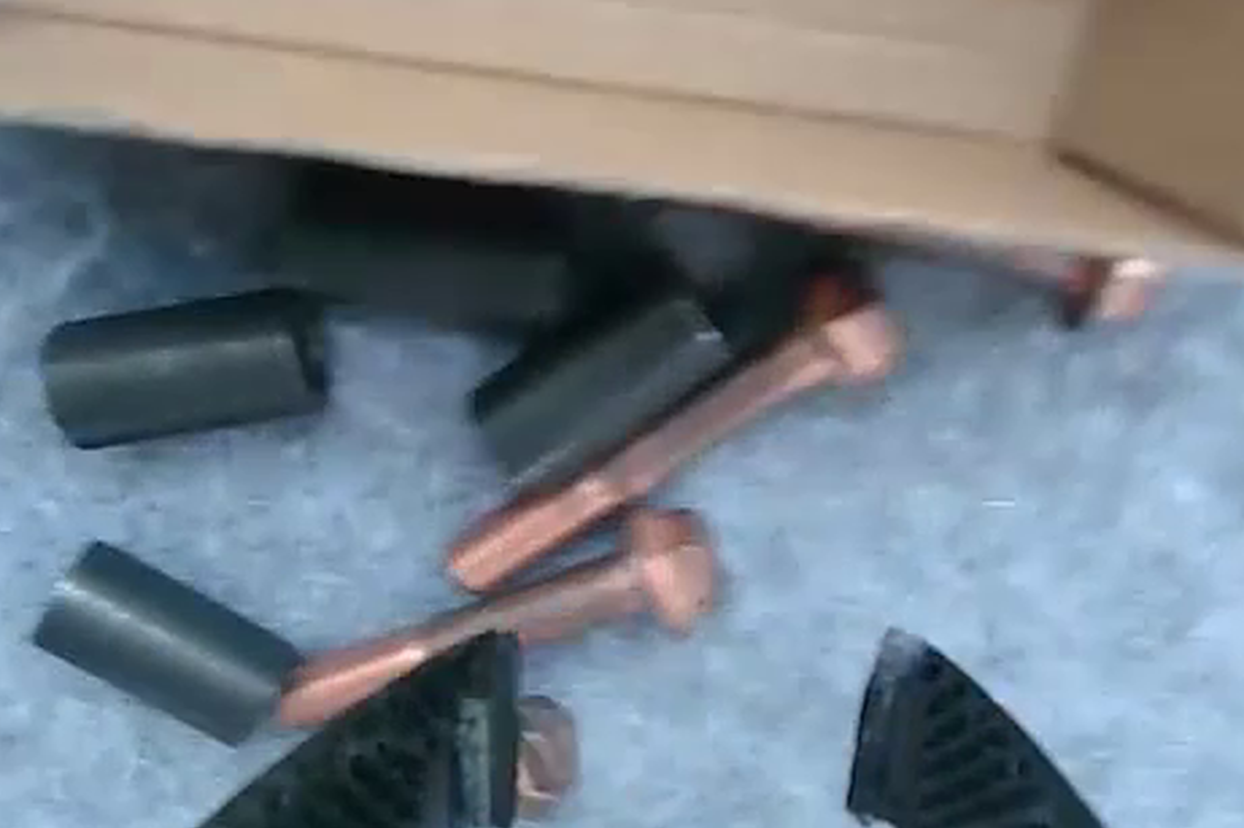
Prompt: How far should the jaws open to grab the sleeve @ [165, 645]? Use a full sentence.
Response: The width of the sleeve @ [165, 645] is 1.8 cm.

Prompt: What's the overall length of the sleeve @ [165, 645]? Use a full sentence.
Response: At its longest, the sleeve @ [165, 645] measures roughly 3.5 cm.

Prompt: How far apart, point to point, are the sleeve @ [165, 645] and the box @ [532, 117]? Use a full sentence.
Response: Going straight from the sleeve @ [165, 645] to the box @ [532, 117] covers 9.6 cm.

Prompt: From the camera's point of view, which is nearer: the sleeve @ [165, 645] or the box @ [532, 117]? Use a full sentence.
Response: Depth-wise, of the sleeve @ [165, 645] and the box @ [532, 117], the nearer is the box.

